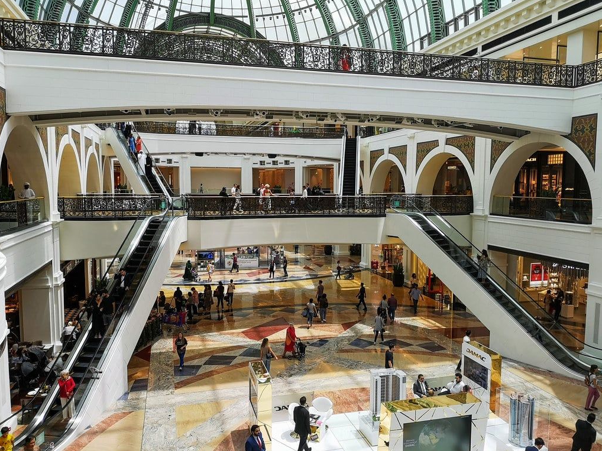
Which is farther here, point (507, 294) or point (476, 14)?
point (476, 14)

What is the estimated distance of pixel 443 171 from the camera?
2540 centimetres

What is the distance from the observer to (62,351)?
9.14m

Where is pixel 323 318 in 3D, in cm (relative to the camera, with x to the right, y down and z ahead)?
(82, 345, 1716)

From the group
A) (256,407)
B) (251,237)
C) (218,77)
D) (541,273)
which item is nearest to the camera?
(256,407)

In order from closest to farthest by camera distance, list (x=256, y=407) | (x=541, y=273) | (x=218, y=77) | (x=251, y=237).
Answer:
(x=256, y=407) → (x=218, y=77) → (x=251, y=237) → (x=541, y=273)

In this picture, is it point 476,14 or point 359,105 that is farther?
point 476,14

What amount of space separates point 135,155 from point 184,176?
12781 mm

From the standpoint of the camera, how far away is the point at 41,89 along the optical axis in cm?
1002

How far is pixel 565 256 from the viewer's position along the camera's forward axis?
14.0 metres

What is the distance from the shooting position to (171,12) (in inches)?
874

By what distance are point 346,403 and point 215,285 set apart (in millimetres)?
14096

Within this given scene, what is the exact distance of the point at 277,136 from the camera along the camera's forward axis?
27.4 metres

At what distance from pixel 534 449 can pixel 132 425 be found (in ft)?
22.7

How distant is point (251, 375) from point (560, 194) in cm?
1400

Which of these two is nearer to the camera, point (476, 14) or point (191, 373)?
point (191, 373)

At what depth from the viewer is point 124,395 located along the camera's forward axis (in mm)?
10466

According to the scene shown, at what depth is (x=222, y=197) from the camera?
15.9 metres

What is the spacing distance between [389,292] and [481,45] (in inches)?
445

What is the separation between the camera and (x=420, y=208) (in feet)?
54.9

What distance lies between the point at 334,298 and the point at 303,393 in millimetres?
11679

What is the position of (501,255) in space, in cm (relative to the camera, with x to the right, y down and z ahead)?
(764, 115, 1768)

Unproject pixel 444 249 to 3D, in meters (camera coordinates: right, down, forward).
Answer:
(4.56, 0.77, 14.73)
